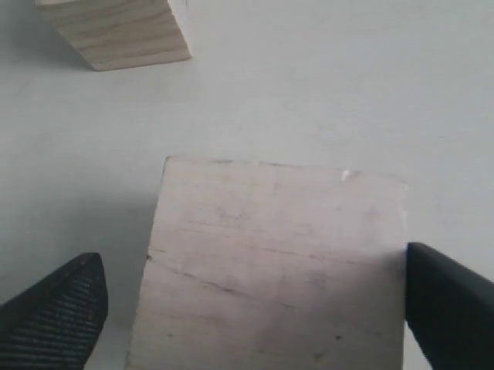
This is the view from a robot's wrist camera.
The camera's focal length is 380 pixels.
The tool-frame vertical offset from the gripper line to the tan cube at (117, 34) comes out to 7 centimeters up.
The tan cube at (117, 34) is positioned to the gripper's left.
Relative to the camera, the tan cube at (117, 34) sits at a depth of 20 centimeters.
